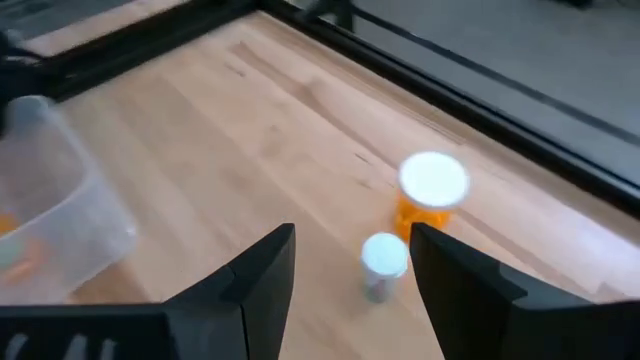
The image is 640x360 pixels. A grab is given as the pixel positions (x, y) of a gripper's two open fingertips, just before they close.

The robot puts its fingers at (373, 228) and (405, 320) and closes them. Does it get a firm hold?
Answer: Yes

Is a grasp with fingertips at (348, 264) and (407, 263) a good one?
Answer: Yes

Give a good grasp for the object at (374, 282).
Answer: [[344, 272], [413, 271]]

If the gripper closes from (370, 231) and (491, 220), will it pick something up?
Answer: No

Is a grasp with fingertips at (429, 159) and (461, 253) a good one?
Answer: Yes

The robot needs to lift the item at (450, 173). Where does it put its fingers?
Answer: [[381, 187], [470, 219]]

